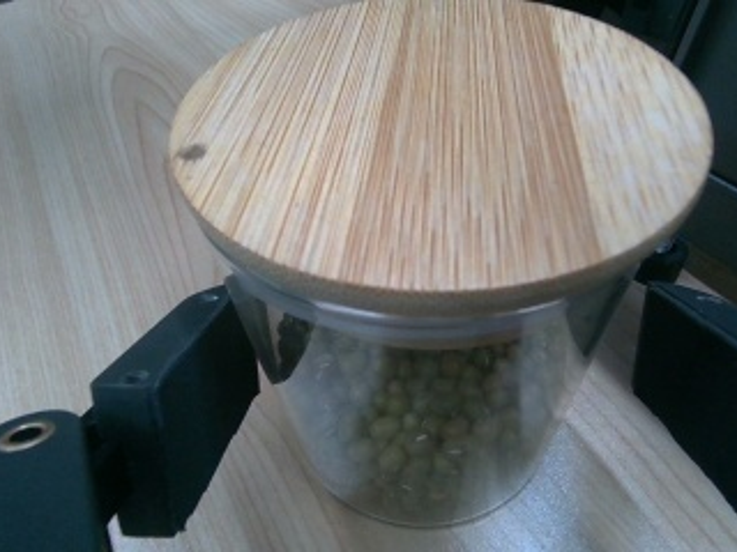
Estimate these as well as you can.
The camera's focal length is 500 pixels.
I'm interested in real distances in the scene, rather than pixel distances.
point (689, 323) / point (309, 392) distance: 6.3 cm
Euclidean point (70, 378)–point (692, 359): 17.6 cm
point (70, 378) z distance from camera: 16.9 cm
point (70, 428) / point (399, 410) distance: 4.1 cm
